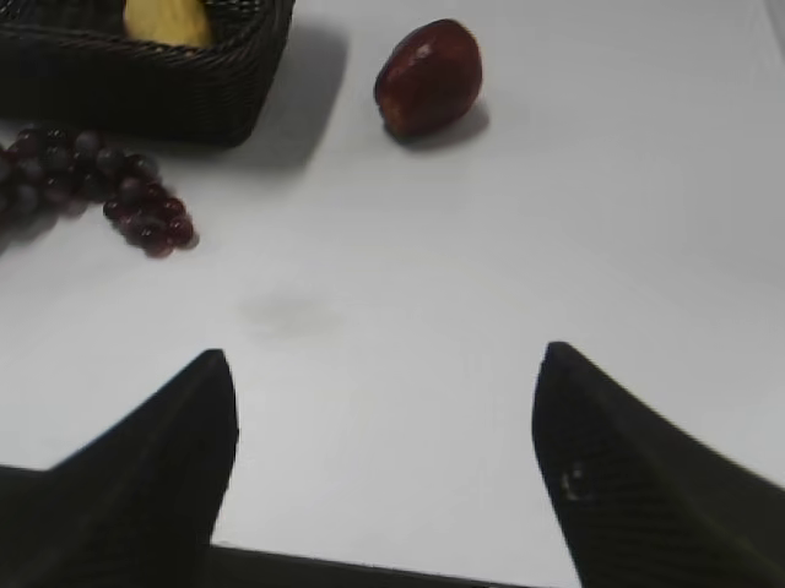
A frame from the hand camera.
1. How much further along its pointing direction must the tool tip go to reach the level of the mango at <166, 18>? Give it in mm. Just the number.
383
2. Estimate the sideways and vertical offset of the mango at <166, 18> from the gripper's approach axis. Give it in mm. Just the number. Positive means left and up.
[155, 58]
